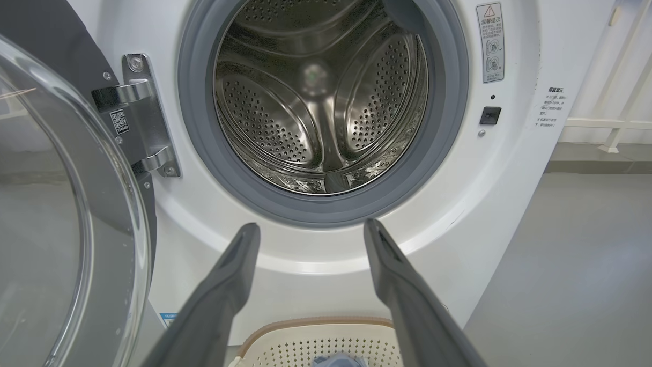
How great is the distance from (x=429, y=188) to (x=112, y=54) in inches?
15.32

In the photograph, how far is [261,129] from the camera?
63.2 centimetres

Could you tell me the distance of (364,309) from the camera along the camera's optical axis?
459mm

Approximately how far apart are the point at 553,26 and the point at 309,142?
48.0cm

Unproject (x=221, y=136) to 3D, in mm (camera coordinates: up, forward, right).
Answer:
(55, 309, -123)

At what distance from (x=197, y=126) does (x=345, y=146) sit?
422 millimetres

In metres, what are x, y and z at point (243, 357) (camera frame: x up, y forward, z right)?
(-0.245, 0.368, -0.117)

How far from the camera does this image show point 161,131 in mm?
280

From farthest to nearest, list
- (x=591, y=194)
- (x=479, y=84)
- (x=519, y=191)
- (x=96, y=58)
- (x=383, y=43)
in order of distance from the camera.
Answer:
1. (x=591, y=194)
2. (x=383, y=43)
3. (x=519, y=191)
4. (x=479, y=84)
5. (x=96, y=58)

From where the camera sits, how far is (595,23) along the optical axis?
257mm

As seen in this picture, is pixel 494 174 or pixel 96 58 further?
pixel 494 174

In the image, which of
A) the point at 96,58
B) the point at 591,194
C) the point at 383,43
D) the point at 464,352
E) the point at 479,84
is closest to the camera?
the point at 464,352

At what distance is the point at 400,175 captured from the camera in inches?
14.15

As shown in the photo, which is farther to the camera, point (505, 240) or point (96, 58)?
point (505, 240)

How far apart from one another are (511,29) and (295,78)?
40.8 centimetres

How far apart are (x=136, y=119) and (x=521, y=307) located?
79.8 centimetres

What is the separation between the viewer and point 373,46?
0.548 m

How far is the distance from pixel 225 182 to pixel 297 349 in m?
0.309

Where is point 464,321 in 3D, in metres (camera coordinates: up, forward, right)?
(-0.262, 0.506, 0.263)

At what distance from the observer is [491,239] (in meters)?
0.397

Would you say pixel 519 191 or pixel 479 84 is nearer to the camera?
pixel 479 84

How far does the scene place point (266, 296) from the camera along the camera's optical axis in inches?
16.56

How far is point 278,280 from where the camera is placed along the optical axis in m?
0.405
